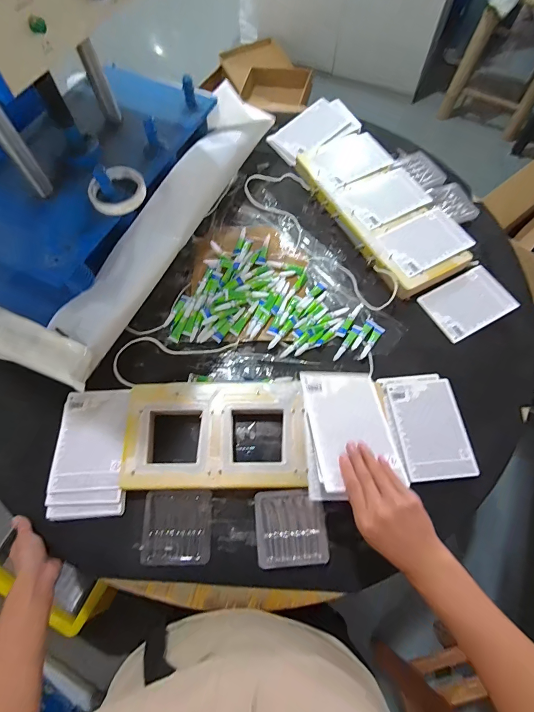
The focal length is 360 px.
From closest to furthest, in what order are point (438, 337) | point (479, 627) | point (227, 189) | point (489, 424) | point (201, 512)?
point (479, 627) < point (201, 512) < point (489, 424) < point (438, 337) < point (227, 189)

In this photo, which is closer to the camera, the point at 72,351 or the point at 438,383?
the point at 72,351

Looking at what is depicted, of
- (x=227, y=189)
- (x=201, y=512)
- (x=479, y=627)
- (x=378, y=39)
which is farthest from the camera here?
(x=378, y=39)

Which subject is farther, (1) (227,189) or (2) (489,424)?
(1) (227,189)

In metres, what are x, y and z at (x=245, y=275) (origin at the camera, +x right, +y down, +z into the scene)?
(-0.043, -0.161, 0.716)

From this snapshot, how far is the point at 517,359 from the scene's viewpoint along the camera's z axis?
2.163ft

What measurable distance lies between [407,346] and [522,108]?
2.14 meters

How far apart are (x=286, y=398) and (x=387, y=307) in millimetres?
284

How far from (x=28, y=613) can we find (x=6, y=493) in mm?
200

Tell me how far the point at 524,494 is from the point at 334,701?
1246 mm

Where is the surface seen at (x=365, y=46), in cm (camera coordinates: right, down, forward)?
(55.9, -174.8, 202.9)

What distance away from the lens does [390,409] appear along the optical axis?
63.3cm

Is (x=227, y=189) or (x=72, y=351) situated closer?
(x=72, y=351)

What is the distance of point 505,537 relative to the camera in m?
1.25

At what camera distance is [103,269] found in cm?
62.3

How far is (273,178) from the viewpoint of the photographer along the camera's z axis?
2.783ft

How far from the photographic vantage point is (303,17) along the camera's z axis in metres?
2.06

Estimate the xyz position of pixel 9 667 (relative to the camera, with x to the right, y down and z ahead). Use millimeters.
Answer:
(-290, 352, 405)

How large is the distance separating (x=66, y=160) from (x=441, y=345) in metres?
0.77

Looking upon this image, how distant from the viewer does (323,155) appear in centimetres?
84.4

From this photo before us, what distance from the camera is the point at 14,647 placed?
0.42m

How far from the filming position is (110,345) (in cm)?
62.1

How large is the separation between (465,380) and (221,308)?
18.42 inches
